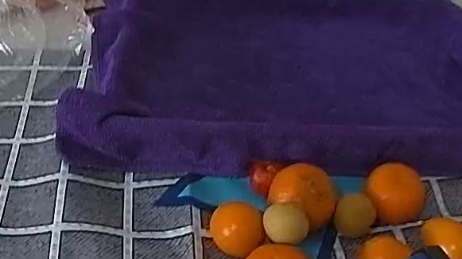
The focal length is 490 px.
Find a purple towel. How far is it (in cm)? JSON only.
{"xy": [210, 76], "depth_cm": 39.7}
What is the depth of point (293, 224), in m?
0.26
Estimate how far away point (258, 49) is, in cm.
43.0
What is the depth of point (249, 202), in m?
0.31
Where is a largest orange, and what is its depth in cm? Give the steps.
Position in the image: (308, 187)
Edges: (276, 174), (334, 209)
Apparent size = √((334 - 276)² + (209 - 174)²) = 68 px
Physical size ≈ 4.1 cm
Depth = focal length × physical size / apparent size = 490 × 4.1 / 68 = 29.5 cm
